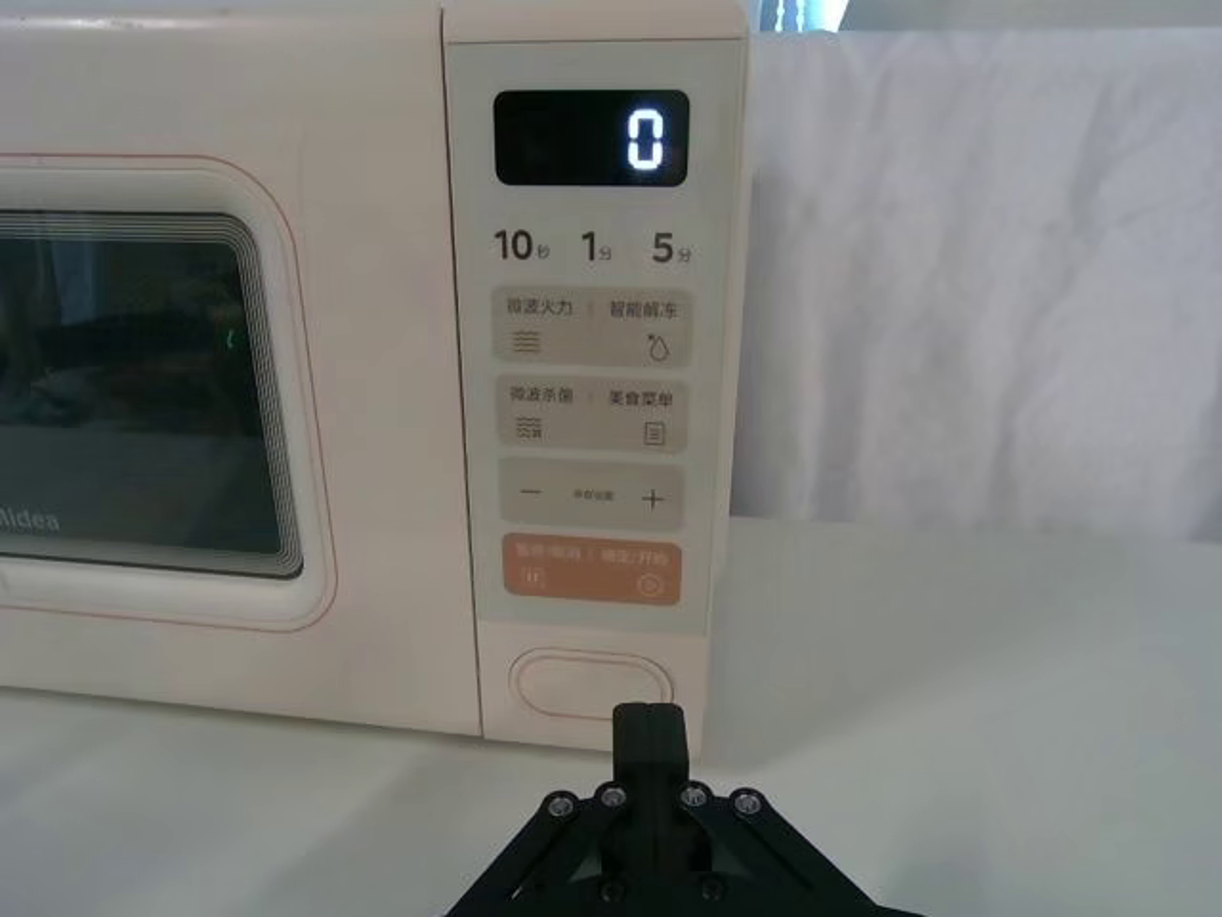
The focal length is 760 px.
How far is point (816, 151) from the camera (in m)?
0.502
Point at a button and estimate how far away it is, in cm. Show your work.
Pixel: (558, 682)
Edges: (510, 684), (671, 684)
Size in the image = 671 - 510 = 161 px
True size: about 5.8 cm
Depth = focal length * true size / size in the image = 760 * 5.8 / 161 = 27.4 cm
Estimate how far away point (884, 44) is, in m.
0.476
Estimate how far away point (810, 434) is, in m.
0.568
